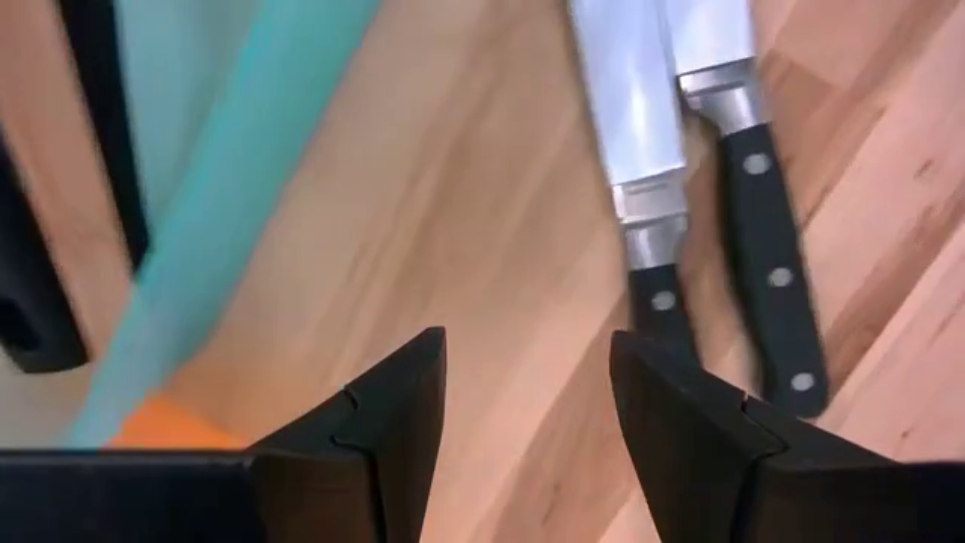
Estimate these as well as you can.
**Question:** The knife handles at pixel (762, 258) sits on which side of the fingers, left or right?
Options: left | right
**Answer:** right

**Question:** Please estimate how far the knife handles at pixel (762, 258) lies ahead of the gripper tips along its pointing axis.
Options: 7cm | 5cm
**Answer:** 5cm

